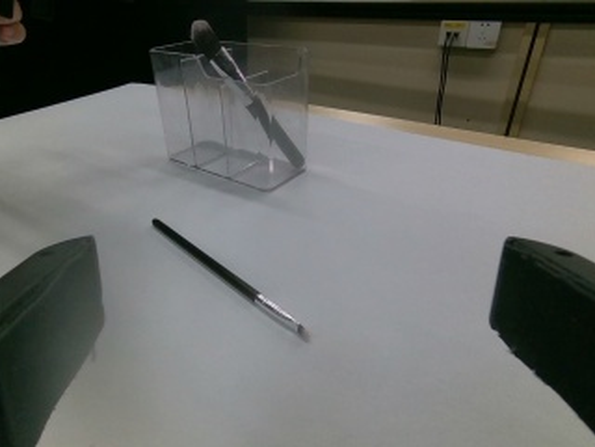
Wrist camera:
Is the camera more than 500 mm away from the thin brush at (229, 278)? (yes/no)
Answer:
No.
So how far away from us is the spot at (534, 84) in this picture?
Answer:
1301 mm.
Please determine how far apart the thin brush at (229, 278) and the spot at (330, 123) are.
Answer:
284 mm.
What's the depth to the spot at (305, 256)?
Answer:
254 mm.
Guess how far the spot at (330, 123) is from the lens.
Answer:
461 mm.
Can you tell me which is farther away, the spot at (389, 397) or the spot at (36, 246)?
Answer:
The spot at (36, 246).
